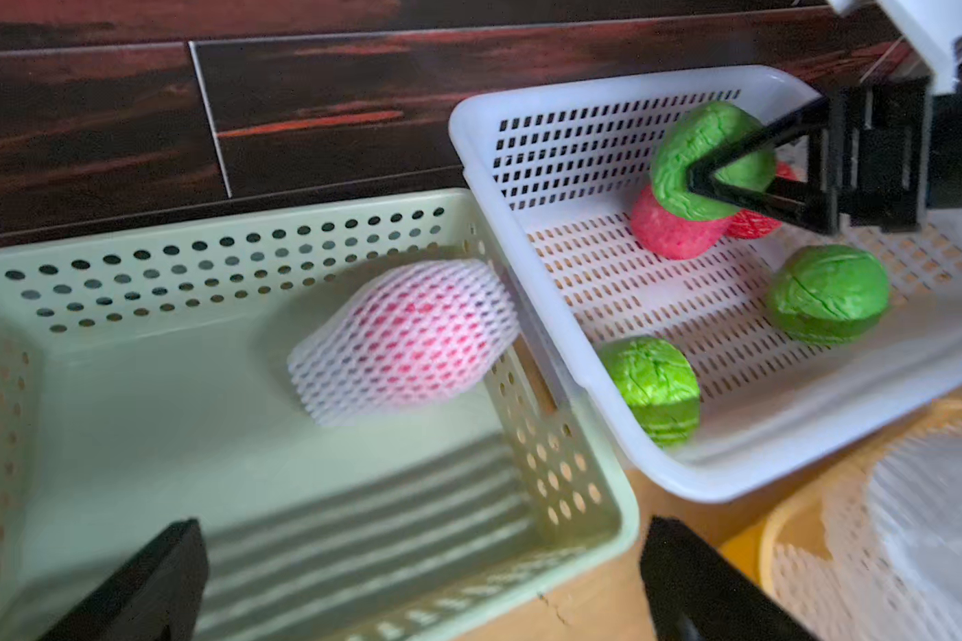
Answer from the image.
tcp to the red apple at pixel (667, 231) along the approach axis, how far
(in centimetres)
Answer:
29.0 centimetres.
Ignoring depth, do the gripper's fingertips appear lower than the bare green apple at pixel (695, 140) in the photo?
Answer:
Yes.
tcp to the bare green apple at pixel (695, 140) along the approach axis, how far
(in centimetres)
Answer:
25.8 centimetres.
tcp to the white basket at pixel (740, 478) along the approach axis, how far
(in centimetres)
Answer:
8.1 centimetres.
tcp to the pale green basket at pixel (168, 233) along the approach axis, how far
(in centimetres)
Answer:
17.0 centimetres.
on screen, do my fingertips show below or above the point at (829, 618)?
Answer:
Above.
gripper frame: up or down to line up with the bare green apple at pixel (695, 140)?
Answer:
Up.
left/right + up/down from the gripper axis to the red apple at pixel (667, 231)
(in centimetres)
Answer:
Right by 20.4 centimetres and down by 4.6 centimetres.
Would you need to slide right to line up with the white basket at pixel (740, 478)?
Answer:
Yes.
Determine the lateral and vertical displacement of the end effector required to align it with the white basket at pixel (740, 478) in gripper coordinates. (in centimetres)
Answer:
Right by 14.1 centimetres and down by 7.4 centimetres.
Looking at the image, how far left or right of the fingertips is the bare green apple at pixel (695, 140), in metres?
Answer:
Right by 0.190 metres.
